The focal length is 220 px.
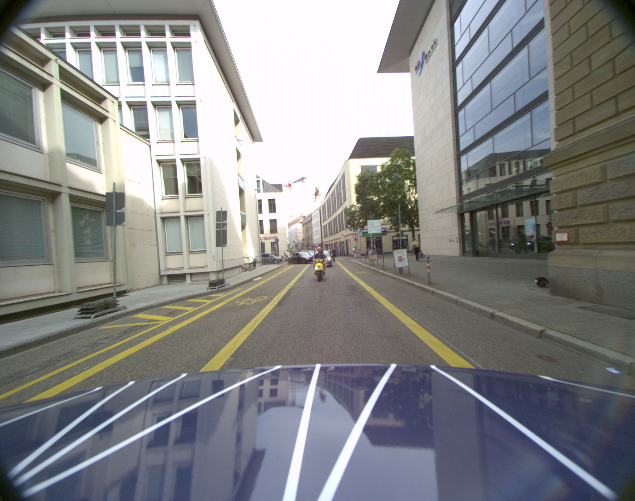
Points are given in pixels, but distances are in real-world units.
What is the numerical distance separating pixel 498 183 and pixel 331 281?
1192 cm

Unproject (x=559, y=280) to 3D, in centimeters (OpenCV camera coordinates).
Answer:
(541, 62, 502)

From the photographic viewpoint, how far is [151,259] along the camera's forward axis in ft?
39.2

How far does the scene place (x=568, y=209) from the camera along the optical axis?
482cm

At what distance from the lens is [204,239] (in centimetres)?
1278

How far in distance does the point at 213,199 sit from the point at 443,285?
12322mm

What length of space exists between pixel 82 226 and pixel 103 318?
512 centimetres

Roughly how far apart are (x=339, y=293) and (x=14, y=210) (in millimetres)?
10888

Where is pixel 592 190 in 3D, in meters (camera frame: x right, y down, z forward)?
(5.41, -1.22, 4.40)

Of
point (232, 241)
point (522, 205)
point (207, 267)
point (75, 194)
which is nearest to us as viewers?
point (75, 194)

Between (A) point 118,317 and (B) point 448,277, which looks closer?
(A) point 118,317

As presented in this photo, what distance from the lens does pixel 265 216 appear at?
131 feet

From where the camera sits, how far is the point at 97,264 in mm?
8990

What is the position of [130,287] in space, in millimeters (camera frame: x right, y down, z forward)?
(-8501, 1555, 10092)

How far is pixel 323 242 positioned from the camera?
3109 inches

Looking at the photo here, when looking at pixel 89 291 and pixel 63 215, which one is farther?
pixel 89 291

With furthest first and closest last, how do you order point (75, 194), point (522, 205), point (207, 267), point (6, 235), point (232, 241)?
point (522, 205)
point (232, 241)
point (207, 267)
point (75, 194)
point (6, 235)

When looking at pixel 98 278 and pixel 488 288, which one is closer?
pixel 488 288

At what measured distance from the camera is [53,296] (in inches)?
294

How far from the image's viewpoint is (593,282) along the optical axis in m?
4.40

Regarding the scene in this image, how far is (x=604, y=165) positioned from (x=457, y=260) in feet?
40.9

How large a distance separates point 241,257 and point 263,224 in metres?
23.3

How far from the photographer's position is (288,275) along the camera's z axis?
631 inches
